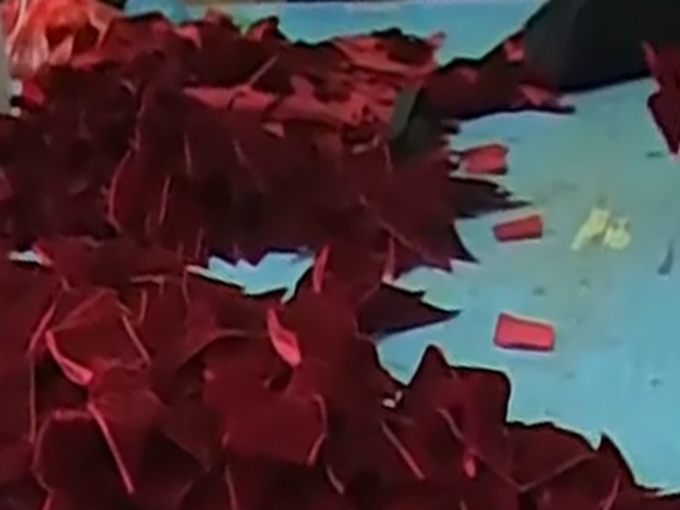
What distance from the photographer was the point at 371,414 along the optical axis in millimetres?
562

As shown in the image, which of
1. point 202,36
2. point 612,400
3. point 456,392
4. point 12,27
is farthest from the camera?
point 12,27

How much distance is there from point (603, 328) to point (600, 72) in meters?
0.42

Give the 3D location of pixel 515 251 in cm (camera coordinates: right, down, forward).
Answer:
(11.5, -0.2, 85.4)

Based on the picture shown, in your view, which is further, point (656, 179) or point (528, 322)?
point (656, 179)

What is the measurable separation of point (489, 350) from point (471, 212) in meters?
0.20

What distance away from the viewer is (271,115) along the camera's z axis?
1.09 meters

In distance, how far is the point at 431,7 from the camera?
1538 mm

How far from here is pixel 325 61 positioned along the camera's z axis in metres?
1.20

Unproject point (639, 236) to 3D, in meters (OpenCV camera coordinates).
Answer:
(0.199, -0.012, 0.866)

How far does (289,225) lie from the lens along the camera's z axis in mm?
913

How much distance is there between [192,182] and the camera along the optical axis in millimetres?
899

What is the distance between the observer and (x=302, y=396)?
0.56 metres

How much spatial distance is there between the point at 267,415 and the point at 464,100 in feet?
2.12

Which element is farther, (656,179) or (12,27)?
(12,27)

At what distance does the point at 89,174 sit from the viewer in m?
0.96

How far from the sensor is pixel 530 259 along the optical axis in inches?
33.24

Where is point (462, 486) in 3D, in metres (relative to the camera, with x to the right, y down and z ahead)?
(0.050, 0.095, 0.529)

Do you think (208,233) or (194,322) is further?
(208,233)

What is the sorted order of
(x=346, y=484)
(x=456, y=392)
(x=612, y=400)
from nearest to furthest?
(x=346, y=484) < (x=456, y=392) < (x=612, y=400)

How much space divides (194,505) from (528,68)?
0.71m

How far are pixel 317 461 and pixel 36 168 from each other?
1.546 feet

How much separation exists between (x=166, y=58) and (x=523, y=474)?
70.3 centimetres
